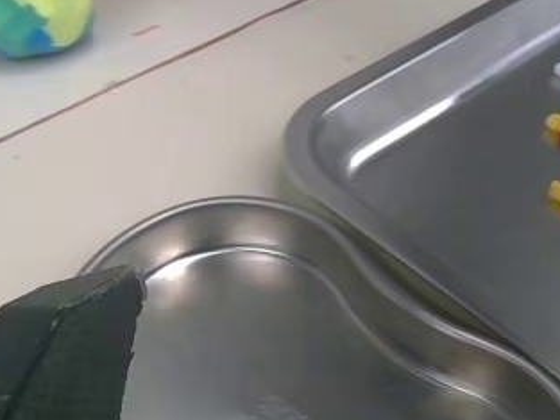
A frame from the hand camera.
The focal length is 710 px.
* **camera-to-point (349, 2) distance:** 40 centimetres
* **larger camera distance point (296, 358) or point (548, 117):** point (548, 117)
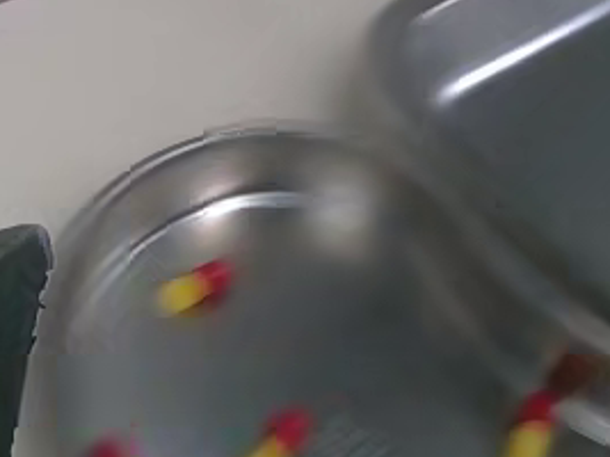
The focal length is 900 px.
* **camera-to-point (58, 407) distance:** 18 centimetres
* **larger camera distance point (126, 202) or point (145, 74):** point (145, 74)
